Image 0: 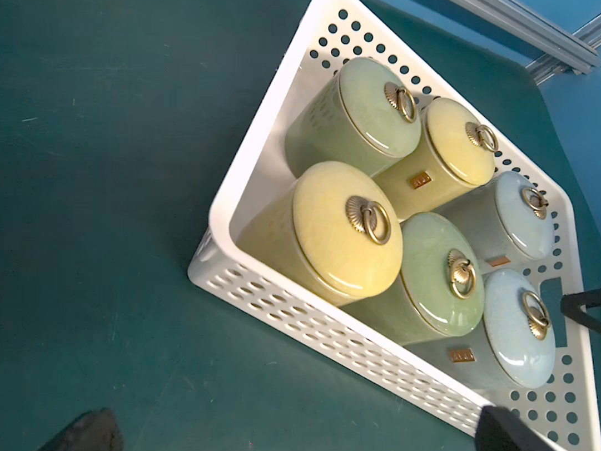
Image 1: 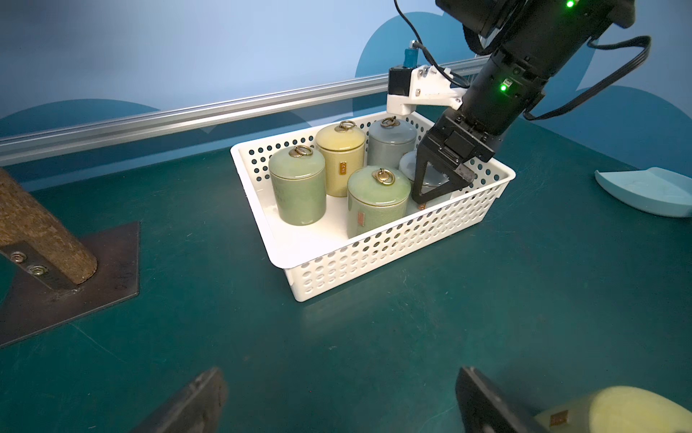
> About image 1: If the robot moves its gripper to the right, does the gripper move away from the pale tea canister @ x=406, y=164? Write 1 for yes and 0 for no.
0
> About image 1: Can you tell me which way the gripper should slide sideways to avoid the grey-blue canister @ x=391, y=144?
left
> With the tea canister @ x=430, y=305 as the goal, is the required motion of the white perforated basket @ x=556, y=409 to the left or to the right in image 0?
left
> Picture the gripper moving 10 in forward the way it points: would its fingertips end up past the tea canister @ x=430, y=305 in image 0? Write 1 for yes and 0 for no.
1
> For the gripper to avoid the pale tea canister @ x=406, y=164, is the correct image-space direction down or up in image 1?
down
